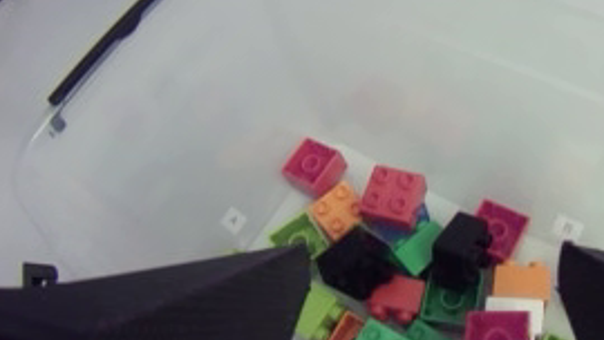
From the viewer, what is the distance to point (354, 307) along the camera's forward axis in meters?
0.29

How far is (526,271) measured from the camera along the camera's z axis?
25.6 centimetres

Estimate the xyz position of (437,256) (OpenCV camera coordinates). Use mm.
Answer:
(70, 46, 260)

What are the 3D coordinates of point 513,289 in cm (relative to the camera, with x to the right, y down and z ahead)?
(11.1, 6.7, 25.3)

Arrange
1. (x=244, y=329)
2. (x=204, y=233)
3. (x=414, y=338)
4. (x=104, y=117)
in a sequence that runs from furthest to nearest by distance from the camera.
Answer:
1. (x=204, y=233)
2. (x=414, y=338)
3. (x=104, y=117)
4. (x=244, y=329)

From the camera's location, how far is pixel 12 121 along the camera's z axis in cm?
54.9

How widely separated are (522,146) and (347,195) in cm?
12.5

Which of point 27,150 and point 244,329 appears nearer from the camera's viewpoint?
point 244,329

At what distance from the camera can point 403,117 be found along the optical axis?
0.29 meters

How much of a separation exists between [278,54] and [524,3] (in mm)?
168

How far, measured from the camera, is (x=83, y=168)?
0.24 metres

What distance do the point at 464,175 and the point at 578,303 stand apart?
210 mm

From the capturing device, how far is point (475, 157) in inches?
10.71

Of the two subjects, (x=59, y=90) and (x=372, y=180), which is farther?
(x=372, y=180)

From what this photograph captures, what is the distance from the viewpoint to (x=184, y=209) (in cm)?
30.8

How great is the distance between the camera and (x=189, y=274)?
3.12 inches

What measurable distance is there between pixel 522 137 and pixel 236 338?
19.8 cm

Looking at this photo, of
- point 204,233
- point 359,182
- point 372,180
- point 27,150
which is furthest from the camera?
point 359,182

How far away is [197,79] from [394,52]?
4.29 inches

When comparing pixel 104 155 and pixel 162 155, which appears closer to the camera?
pixel 104 155

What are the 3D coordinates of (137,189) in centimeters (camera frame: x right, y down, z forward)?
(-9.3, 1.2, 27.5)

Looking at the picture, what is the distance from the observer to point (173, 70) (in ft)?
0.86

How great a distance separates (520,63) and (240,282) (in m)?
0.17
